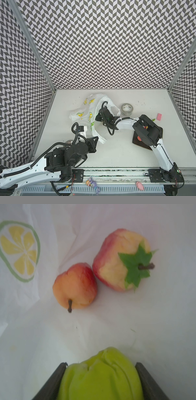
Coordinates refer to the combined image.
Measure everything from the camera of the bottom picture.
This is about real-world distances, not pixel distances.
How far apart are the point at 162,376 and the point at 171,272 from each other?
8.6 cm

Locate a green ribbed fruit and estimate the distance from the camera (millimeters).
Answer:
(100, 377), 67 millimeters

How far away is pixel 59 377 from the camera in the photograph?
0.07 m

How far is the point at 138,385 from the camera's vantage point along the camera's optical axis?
0.07 meters

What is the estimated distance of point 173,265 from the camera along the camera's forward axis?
4.34 inches

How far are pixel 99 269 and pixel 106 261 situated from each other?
0.01m

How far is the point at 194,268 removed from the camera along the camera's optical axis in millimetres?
101

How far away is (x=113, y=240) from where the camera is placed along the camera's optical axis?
0.11 m

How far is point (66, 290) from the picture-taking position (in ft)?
0.42

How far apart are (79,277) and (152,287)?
0.08 metres

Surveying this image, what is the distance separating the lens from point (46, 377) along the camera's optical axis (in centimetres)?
14.6

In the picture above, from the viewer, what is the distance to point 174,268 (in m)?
0.11

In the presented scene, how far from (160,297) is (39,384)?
0.19 metres

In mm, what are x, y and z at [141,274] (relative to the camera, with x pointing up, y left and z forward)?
(26, -44, 115)

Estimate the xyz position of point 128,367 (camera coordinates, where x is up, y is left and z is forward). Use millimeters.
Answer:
(-41, -20, 74)

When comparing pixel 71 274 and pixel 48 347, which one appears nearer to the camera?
pixel 71 274

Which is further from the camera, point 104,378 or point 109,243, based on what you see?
point 109,243

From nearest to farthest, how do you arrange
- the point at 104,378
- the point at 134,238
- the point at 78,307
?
the point at 104,378, the point at 134,238, the point at 78,307
